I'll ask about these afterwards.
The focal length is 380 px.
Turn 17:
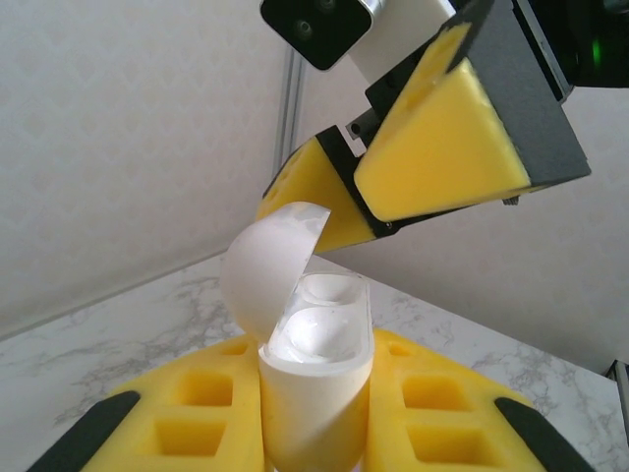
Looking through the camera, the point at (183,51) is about 59.2 centimetres away.
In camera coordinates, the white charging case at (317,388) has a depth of 6.1 centimetres.
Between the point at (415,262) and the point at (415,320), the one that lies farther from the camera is the point at (415,262).
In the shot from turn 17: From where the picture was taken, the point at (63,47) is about 45.3 centimetres away.
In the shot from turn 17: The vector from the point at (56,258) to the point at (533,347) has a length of 76.4 centimetres.
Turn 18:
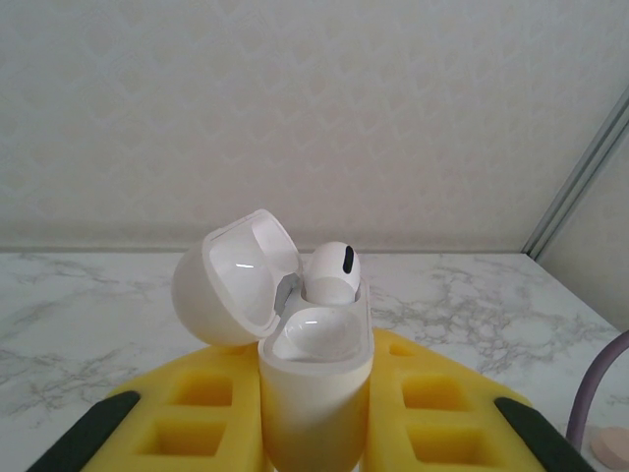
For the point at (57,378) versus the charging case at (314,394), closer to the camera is the charging case at (314,394).
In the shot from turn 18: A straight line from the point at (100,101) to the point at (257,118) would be 18.7 centimetres long.
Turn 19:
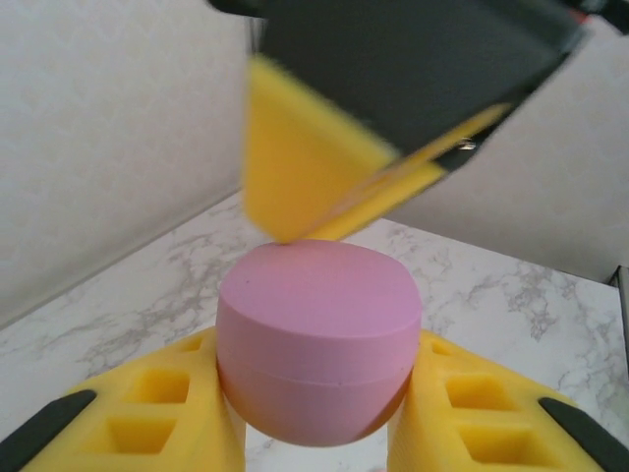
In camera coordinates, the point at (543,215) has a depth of 65.6 centimetres.
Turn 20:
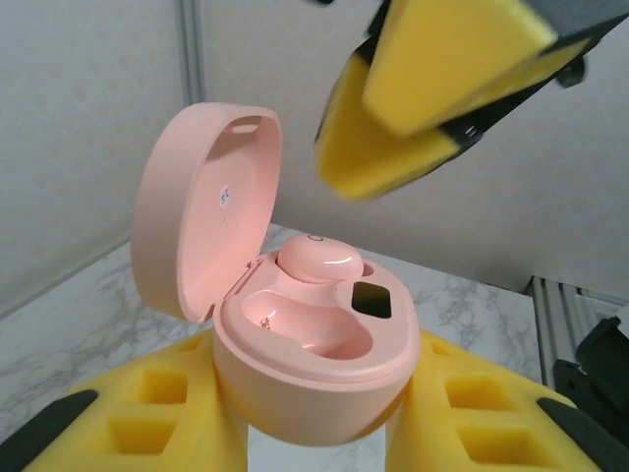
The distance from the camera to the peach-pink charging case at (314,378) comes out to 5.7 centimetres.
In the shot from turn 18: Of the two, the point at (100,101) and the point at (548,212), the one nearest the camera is the point at (100,101).
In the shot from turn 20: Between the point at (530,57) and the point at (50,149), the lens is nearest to the point at (530,57).
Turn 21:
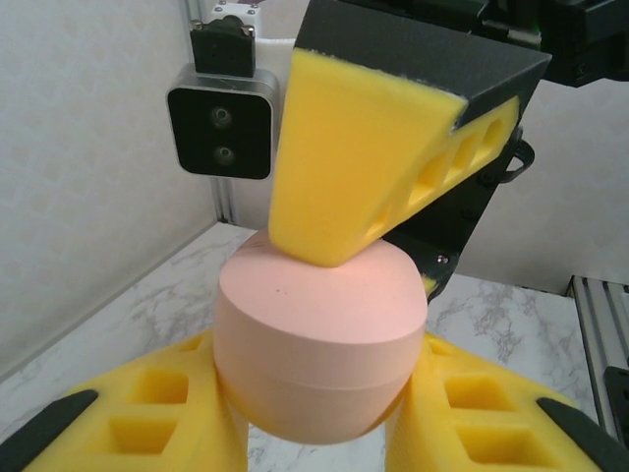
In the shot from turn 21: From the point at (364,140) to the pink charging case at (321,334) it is 3.3 centimetres.
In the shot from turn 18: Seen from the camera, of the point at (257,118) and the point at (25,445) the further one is the point at (257,118).
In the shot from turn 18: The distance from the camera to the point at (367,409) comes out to 6.8 centimetres.
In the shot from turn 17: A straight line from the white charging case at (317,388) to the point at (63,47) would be 55.2 centimetres long.
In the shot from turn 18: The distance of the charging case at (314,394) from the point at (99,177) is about 52.1 centimetres.
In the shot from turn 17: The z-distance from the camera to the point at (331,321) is 7.8 centimetres.
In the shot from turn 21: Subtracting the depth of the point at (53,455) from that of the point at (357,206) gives 2.2 centimetres.
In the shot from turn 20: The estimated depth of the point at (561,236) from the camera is 65.6 centimetres.
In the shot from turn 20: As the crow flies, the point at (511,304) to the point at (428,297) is 14.1 centimetres.
